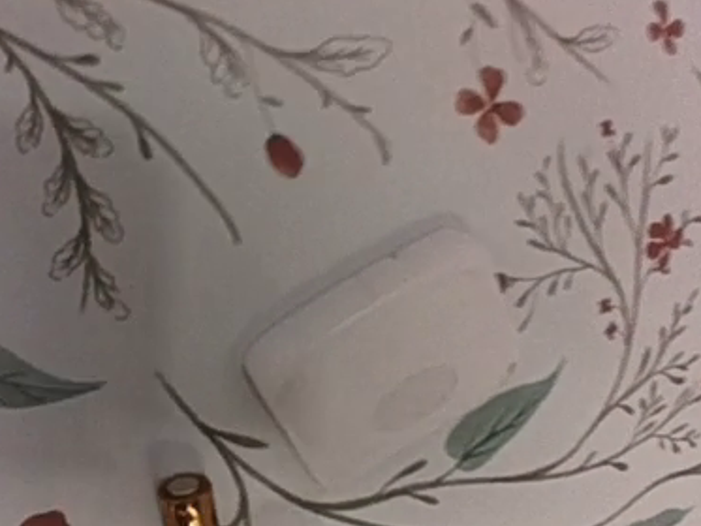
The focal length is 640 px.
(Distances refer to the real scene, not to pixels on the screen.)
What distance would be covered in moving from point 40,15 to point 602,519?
17.2cm

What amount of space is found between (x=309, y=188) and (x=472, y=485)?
0.07 meters

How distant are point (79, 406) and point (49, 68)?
5.9cm

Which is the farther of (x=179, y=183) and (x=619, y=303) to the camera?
(x=619, y=303)

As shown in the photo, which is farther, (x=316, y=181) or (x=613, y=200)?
(x=613, y=200)

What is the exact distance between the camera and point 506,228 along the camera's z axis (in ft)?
0.41

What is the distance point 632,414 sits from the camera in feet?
0.49

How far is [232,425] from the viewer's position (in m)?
0.12

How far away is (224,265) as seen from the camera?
10.9 centimetres

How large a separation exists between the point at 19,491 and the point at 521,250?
0.11 meters

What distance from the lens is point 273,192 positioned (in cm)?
11.0

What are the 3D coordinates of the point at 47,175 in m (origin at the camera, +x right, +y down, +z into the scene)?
(-0.049, -0.015, 0.097)

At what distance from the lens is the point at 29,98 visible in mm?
93

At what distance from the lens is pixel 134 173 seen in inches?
3.99

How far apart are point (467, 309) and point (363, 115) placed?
42mm

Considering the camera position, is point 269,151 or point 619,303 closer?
point 269,151

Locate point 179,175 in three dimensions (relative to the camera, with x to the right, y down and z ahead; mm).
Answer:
(-28, -15, 104)

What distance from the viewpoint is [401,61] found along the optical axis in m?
0.11

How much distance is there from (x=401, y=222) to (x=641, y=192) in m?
0.06

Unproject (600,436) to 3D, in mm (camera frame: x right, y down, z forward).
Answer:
(62, 42, 146)

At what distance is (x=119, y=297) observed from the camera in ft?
0.34
